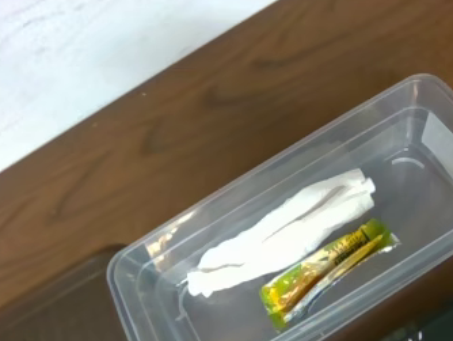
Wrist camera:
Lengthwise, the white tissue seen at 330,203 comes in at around 198 mm.
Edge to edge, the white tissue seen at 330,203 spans 51 mm.
